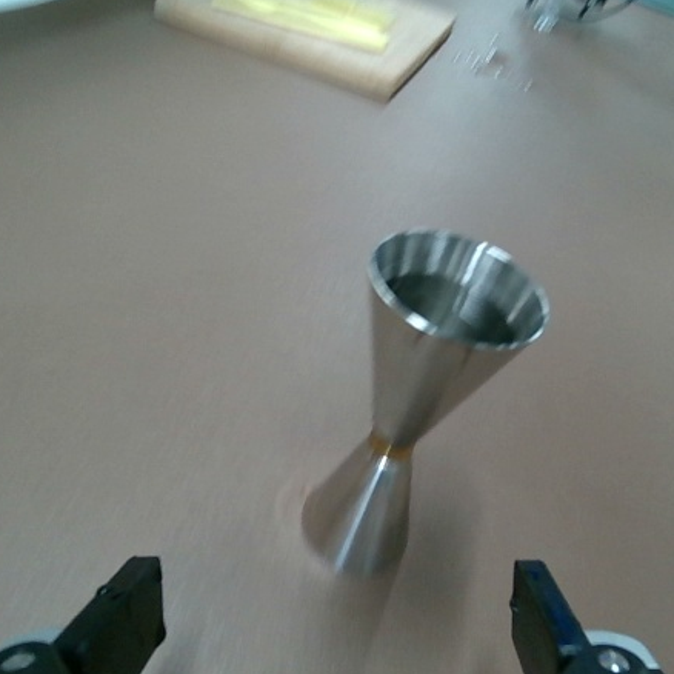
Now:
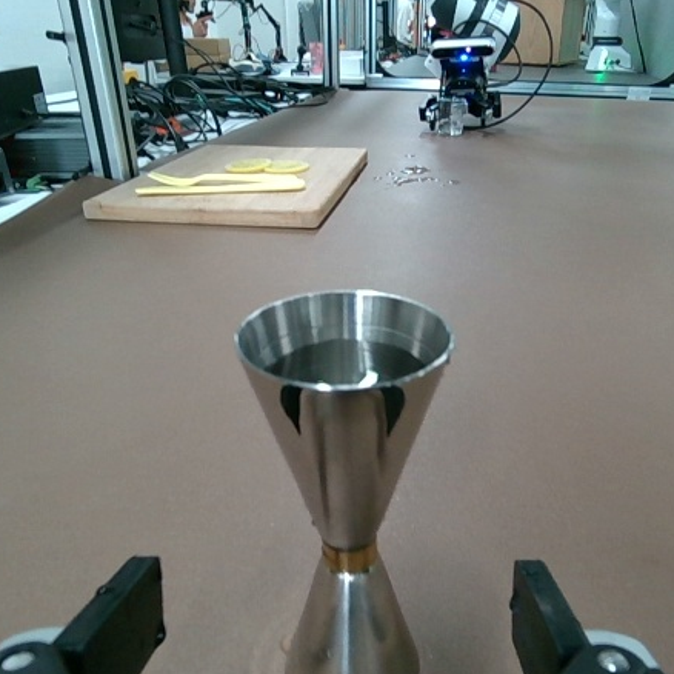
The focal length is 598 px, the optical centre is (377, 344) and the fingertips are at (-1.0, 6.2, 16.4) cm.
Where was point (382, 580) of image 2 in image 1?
[406, 474]
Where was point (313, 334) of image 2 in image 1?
[428, 267]
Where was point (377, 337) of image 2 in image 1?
[482, 293]
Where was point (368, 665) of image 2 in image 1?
[374, 529]
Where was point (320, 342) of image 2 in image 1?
[433, 276]
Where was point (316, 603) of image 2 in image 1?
[348, 472]
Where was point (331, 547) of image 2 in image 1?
[378, 437]
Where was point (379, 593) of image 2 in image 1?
[401, 482]
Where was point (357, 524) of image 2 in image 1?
[407, 430]
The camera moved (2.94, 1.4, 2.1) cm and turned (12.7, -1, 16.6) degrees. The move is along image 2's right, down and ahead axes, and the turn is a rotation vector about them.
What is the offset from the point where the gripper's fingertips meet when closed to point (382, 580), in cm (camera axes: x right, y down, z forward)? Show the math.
Match in image 1: (406, 474)
Lens distortion: small
With the camera's turn undone = (406, 474) rotated by (-12.7, 1, -16.6) degrees = (478, 604)
Shift in x = 478 - 382 = 96 px
Pixels from centre = 478 - 377 = 101 px
Depth = (focal length * move right - pixels from centre * move ahead) / shift = (598 * 2.94 - 101 * 2.1) / 96 = (1758.12 - 212.1) / 96 = 1546.02 / 96 = 16.1 cm
Right of the camera = (x - centre x) * depth / focal length = (382 - 377) * 16.1 / 598 = 0.1 cm
Down from the camera = (y - centre y) * depth / focal length = (580 - 344) * 16.1 / 598 = 6.4 cm
From the fingertips = (right, down, depth) - fingertips = (0.1, 6.4, 16.1) - (-1.0, 6.2, 16.4) = (1.1, 0.2, -0.3) cm
Is that point where the fingertips would close? yes
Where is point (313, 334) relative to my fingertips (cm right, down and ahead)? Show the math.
Match in image 1: (428, 267)
Lens distortion: small
With the camera's turn undone = (428, 267) rotated by (-12.7, 1, -16.6) degrees = (433, 385)
Shift in x = 433 - 313 = 120 px
Pixels from centre = 433 - 377 = 56 px
Depth = (focal length * move right - pixels from centre * move ahead) / shift = (598 * 2.94 - 56 * 2.1) / 120 = (1758.12 - 117.6) / 120 = 1640.52 / 120 = 13.7 cm
Right of the camera = (x - centre x) * depth / focal length = (313 - 377) * 13.7 / 598 = -1.5 cm
Down from the camera = (y - centre y) * depth / focal length = (334 - 344) * 13.7 / 598 = -0.2 cm
From the fingertips = (right, down, depth) - fingertips = (-1.5, -0.2, 13.7) - (-1.0, 6.2, 16.4) = (-0.5, -6.4, -2.7) cm
Is that point where the fingertips would close? no
